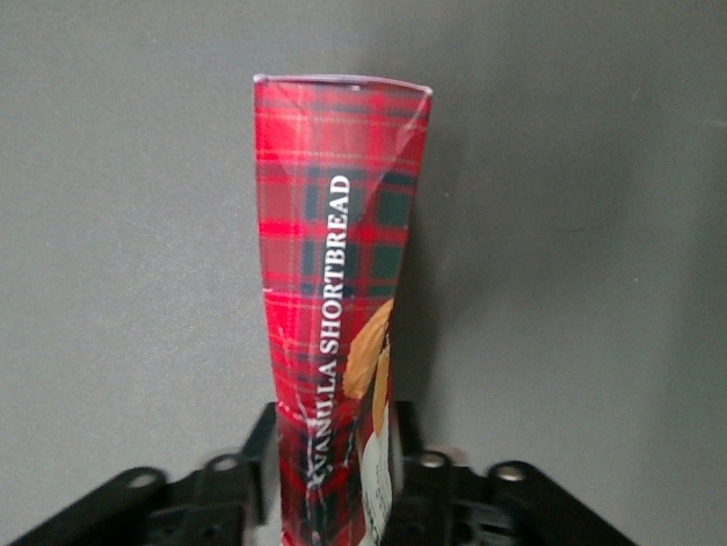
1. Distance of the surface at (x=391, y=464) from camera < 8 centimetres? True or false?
false
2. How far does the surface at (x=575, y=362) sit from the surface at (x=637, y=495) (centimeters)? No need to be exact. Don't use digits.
eight centimetres
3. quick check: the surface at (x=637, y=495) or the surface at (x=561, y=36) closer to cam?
the surface at (x=561, y=36)
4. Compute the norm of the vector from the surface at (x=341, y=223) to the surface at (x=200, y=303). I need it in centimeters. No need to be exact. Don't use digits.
thirteen centimetres
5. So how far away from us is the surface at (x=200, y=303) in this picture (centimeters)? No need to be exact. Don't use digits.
twenty-one centimetres
